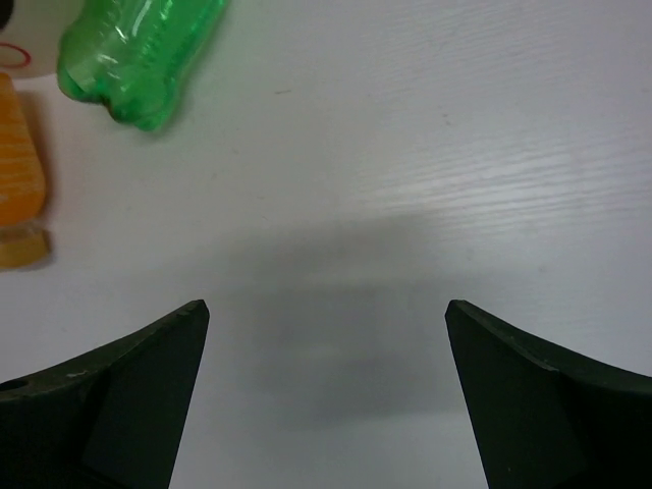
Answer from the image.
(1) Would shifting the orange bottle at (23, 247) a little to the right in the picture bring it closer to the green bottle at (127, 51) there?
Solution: Yes.
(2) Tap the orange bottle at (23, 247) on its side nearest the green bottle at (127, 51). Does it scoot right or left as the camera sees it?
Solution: Left.
